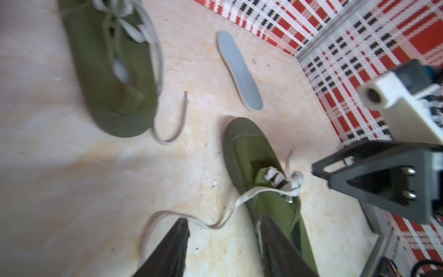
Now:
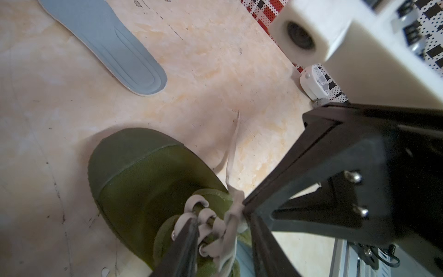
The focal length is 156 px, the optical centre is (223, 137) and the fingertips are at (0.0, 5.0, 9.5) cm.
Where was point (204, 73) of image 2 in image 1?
[279, 114]
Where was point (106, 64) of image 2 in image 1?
[237, 85]
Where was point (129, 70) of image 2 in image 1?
[245, 92]
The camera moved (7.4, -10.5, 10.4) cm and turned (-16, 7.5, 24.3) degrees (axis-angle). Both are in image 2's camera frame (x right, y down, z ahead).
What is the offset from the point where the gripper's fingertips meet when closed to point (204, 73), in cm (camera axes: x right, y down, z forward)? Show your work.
In image 1: (279, 114)
Lens distortion: small
Corrected for the turn = (279, 114) rotated by (16, -7.5, -24.3) degrees = (237, 50)
Disparity in x = 237 - 204 = 33 px
Pixels from centre = 237 - 223 = 14 px
Depth = (focal length · move right - pixels from centre · move ahead) / disparity = (156 · 7.4 - 14 · 10.4) / 33 = (1154.4 - 145.6) / 33 = 1008.8 / 33 = 30.6 cm
Right of the camera ≈ -3.7 cm
Down from the camera ≈ -11.6 cm
Offset = (right, down, depth) - fingertips = (-3.7, -11.6, 30.6) - (0.0, 5.0, 9.5) = (-3.7, -16.6, 21.1) cm
Between the fingers? no
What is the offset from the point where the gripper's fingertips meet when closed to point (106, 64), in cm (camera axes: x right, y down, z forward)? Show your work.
In image 1: (237, 85)
Lens distortion: small
Corrected for the turn = (237, 85) rotated by (16, -7.5, -24.3) degrees = (181, 34)
Disparity in x = 181 - 106 = 75 px
Pixels from centre = 181 - 223 = -42 px
Depth = (focal length · move right - pixels from centre · move ahead) / disparity = (156 · 7.4 - (-42) · 10.4) / 75 = (1154.4 - (-436.8)) / 75 = 1591.2 / 75 = 21.2 cm
Right of the camera ≈ -16.1 cm
Down from the camera ≈ -9.2 cm
Offset = (right, down, depth) - fingertips = (-16.1, -9.2, 21.2) - (0.0, 5.0, 9.5) = (-16.1, -14.2, 11.7) cm
Between the fingers? no
